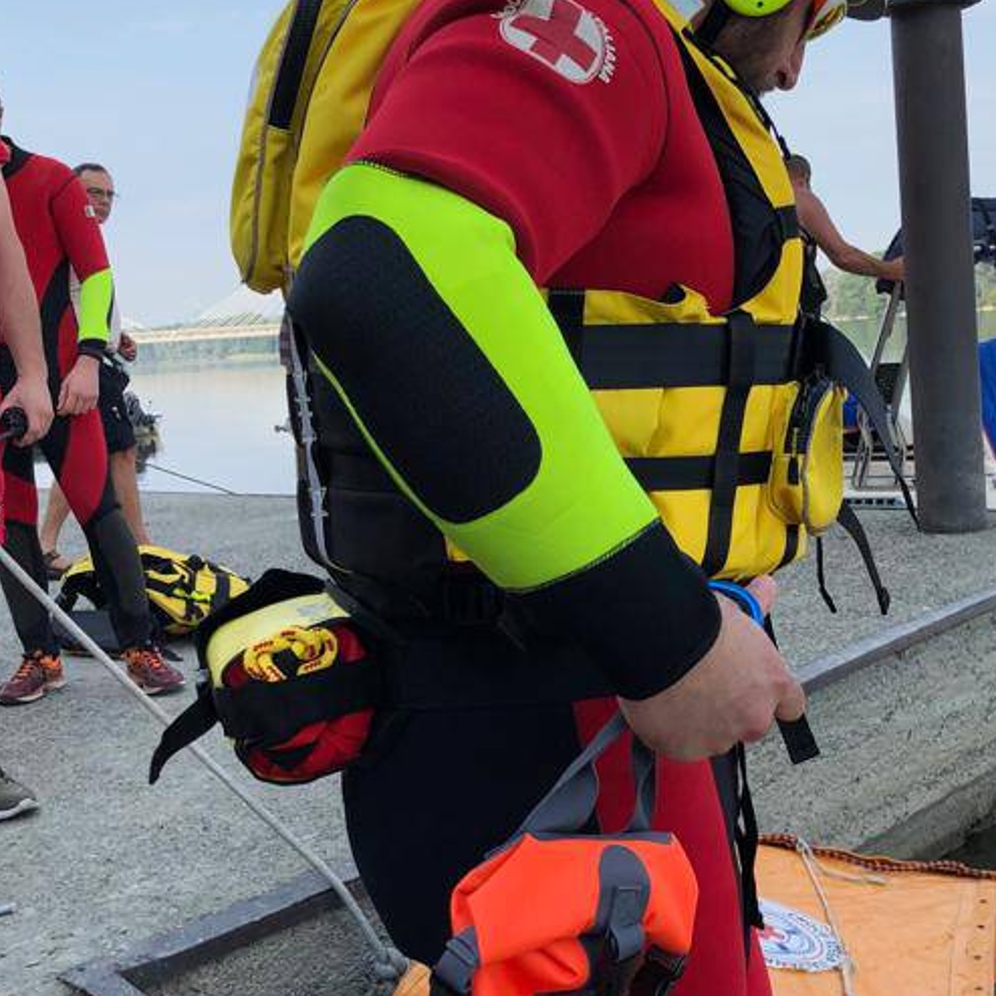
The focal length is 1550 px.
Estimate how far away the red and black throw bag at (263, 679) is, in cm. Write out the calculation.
Edge pixels: (164, 728), (372, 727)
True span ≈ 18.8 cm
Span in the image = √((372 - 164)² + (728 - 727)²) = 208 px
Distance from the camera = focal length × true span / span in the image = 1550 × 18.8 / 208 = 140.1 cm
